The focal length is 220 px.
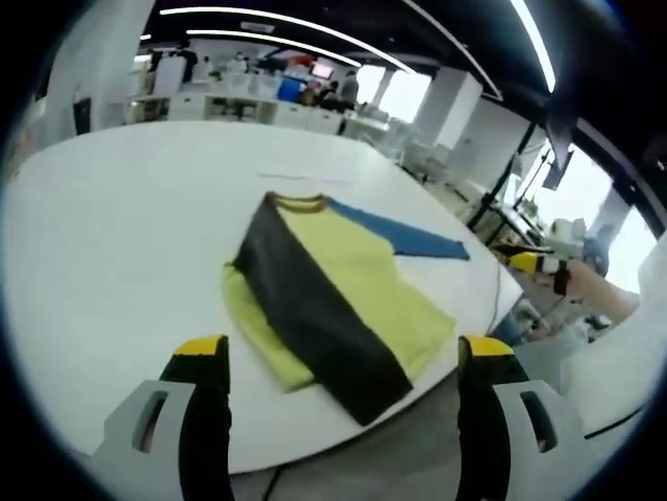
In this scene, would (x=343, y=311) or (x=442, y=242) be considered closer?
(x=343, y=311)

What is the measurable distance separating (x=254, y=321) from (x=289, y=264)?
10.7cm

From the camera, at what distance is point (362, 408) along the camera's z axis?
0.658 ft

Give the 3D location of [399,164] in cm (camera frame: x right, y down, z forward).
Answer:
(69.8, -98.2, 253.8)

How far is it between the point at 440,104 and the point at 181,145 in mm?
4515

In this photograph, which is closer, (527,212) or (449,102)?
(527,212)

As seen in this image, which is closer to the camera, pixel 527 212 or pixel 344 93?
pixel 527 212

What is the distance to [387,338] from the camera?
284 millimetres

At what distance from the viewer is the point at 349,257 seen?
15.58 inches

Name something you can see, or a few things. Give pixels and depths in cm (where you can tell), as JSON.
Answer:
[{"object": "yellow shirt", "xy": [353, 282], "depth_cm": 34.9}, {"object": "cable", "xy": [497, 297]}, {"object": "blue sleeve", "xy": [412, 238], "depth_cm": 54.3}, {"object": "white table", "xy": [124, 241]}]

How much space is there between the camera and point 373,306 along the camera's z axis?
1.065 ft

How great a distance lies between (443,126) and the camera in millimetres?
3483

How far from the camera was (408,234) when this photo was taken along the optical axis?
55.5 centimetres

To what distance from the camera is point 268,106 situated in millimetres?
2206

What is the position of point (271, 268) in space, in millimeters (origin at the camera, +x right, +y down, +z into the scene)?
(-101, 34, 300)

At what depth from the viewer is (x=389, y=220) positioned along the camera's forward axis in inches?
22.61

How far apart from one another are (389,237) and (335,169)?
35.9 centimetres

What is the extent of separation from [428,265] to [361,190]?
0.32 meters
